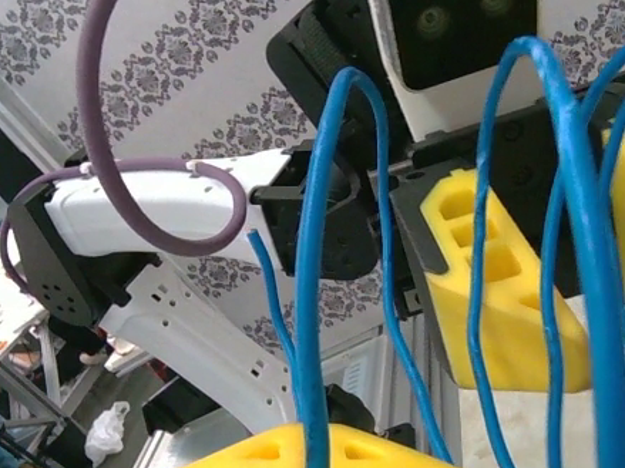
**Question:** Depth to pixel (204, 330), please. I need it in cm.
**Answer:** 46.6 centimetres

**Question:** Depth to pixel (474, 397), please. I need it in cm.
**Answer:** 60.0 centimetres

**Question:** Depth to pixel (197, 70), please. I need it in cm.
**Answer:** 68.8 centimetres

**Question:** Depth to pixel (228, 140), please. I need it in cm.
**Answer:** 72.6 centimetres

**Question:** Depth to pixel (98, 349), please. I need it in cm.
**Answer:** 368.5 centimetres

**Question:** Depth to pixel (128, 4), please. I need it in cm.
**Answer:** 66.1 centimetres

